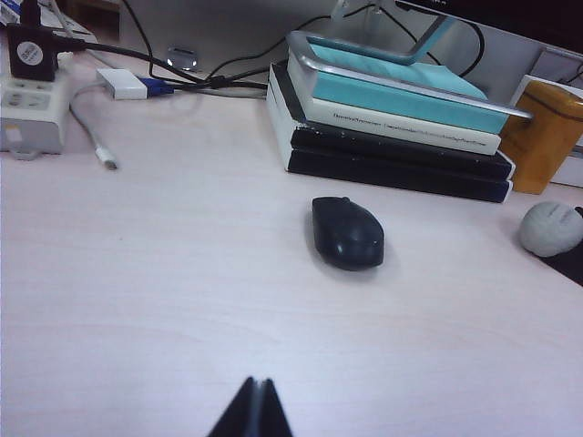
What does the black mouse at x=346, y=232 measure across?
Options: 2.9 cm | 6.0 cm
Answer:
6.0 cm
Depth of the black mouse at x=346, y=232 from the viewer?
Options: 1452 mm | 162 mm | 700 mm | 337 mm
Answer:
337 mm
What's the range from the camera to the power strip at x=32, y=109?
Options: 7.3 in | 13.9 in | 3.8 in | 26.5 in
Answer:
13.9 in
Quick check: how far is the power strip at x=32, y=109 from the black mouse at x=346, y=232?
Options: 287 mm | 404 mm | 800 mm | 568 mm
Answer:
287 mm
